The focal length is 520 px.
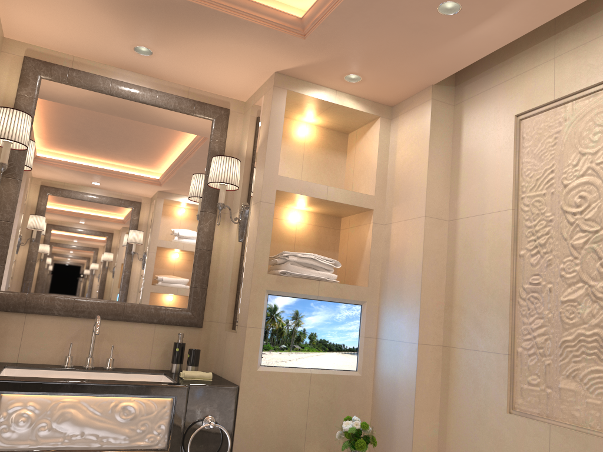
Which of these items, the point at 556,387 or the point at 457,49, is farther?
the point at 457,49

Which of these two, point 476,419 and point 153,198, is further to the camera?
point 153,198

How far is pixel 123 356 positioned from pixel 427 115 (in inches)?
81.7

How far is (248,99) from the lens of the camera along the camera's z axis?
3.20m

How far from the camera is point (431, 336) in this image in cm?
259

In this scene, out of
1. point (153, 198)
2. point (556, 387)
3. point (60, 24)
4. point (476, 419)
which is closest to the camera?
point (556, 387)

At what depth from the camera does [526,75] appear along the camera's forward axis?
7.86 ft

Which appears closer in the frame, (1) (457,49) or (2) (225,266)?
(1) (457,49)

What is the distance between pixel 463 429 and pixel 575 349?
0.69 metres

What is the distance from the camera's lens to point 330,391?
8.98 ft

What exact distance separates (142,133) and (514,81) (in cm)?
197

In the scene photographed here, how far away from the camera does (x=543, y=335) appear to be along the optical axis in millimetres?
2124

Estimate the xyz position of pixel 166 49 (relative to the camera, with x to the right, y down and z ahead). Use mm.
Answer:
(-694, -910, 2693)

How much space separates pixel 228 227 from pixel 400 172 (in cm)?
105

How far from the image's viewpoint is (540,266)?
2.19 meters

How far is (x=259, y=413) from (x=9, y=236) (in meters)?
1.53

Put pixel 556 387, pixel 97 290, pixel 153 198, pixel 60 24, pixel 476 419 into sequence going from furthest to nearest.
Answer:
pixel 153 198 → pixel 97 290 → pixel 60 24 → pixel 476 419 → pixel 556 387

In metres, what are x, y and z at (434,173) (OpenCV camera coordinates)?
(0.69, -0.27, 2.72)

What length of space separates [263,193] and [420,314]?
100cm

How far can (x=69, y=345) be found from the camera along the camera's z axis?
2.69 m

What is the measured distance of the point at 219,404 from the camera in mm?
2479

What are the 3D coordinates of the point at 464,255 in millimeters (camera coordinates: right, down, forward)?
(803, 147, 2577)

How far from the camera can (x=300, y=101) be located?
2978mm
